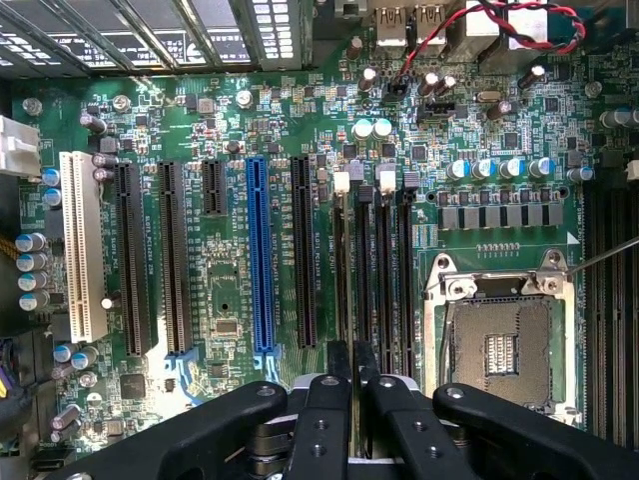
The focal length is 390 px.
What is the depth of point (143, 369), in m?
0.194
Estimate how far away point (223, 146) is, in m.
0.191
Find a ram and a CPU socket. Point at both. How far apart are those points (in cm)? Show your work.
Ram: at (346, 300), depth ≈ 19.1 cm
CPU socket: at (500, 351), depth ≈ 19.6 cm
Offset across the image ≈ 8.2 cm
Depth offset = 19.6 - 19.1 = 0.5 cm
Straight-line distance = √(offset across the image² + depth offset²) = √(8.2² + 0.5²) = 8.2 cm
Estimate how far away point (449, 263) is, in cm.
19.5
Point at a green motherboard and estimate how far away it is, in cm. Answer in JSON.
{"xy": [220, 291], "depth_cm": 19.4}
